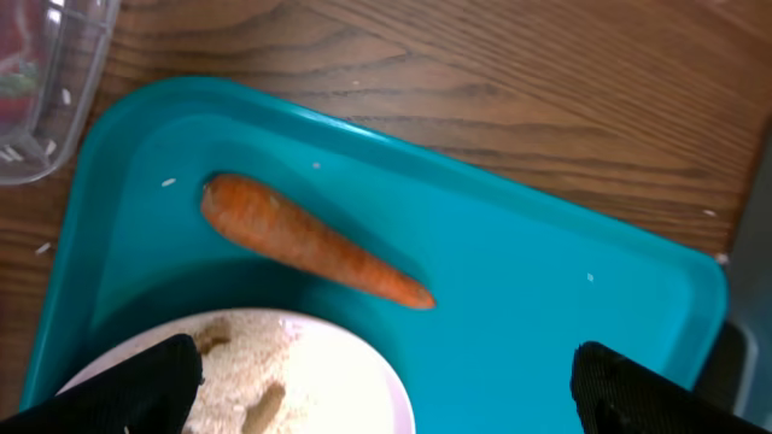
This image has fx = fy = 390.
1. If the gripper picked up the teal tray at pixel (548, 277), would it bring it closer to the camera or farther from the camera to place it at the carrot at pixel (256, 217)?
closer
2. Toward the carrot: must the teal tray at pixel (548, 277) shift left or right in the frame?
left
